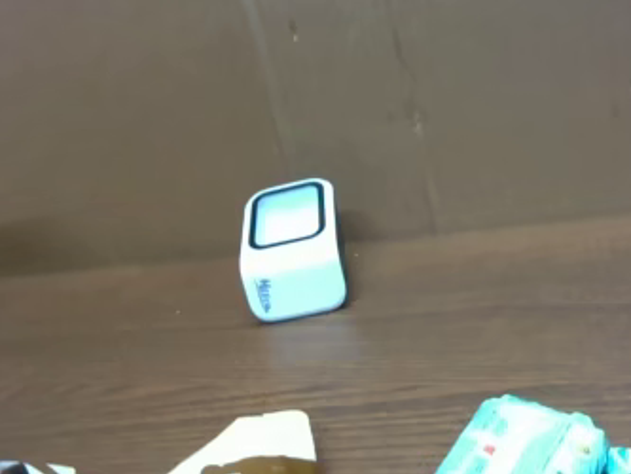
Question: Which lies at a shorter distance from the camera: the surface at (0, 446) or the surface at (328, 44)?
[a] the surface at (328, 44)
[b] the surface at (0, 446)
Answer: b

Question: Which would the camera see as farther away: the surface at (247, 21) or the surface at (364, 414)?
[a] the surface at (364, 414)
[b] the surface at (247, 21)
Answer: b

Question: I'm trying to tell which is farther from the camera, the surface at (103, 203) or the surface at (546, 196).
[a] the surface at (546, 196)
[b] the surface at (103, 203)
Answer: b

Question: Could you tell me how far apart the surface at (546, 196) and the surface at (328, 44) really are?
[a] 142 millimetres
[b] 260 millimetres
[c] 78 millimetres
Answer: b

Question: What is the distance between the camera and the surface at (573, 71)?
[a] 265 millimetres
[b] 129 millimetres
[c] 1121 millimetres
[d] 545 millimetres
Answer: d

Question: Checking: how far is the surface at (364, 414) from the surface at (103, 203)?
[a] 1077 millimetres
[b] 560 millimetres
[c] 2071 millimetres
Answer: b

